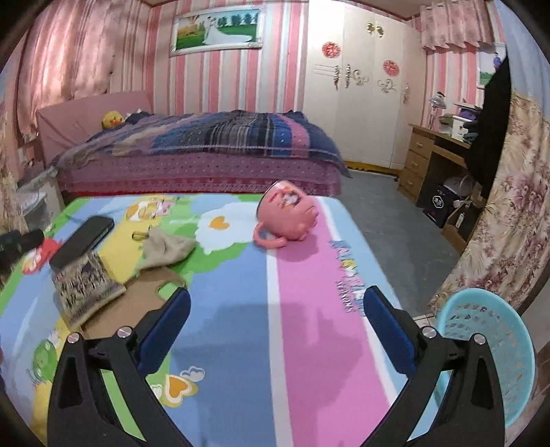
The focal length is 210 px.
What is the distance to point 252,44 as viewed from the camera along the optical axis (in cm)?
200.2

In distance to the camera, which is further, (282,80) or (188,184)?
(282,80)

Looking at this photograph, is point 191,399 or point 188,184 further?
point 188,184

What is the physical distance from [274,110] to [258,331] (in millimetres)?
2903

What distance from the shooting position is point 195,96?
2404 mm

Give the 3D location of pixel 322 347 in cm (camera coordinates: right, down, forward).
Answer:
(4.6, 11.9, 18.1)

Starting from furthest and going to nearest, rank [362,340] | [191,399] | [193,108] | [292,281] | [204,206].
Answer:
1. [193,108]
2. [204,206]
3. [292,281]
4. [362,340]
5. [191,399]

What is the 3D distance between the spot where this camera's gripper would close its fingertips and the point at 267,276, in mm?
134

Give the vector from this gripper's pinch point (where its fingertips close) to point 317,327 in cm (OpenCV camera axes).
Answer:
(4.3, 6.9, 7.2)

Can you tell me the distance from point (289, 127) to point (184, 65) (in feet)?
7.936

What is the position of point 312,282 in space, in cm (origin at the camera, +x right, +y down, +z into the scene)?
(4.5, 6.9, 25.3)

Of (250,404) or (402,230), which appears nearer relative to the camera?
(250,404)

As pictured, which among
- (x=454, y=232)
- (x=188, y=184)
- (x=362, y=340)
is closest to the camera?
(x=362, y=340)

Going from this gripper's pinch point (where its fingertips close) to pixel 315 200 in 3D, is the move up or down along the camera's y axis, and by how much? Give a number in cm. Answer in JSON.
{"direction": "up", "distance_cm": 8.8}

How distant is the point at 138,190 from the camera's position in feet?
3.429

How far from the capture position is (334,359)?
169mm

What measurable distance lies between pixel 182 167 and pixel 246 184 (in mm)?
354

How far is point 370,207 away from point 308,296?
5.017 feet

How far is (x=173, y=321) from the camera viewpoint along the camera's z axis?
83 millimetres

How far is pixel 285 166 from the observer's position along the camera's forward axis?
99.9 centimetres

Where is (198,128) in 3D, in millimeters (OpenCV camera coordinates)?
(-429, -543, 1037)

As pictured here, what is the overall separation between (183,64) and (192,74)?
0.805 ft

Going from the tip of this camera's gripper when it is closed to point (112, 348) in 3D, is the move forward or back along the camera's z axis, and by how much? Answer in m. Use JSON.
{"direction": "back", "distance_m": 0.081}

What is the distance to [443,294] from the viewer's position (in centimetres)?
59.5

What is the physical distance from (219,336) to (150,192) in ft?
3.727

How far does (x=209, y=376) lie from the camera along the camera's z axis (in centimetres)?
14.9

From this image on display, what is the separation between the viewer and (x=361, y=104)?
1.965 m
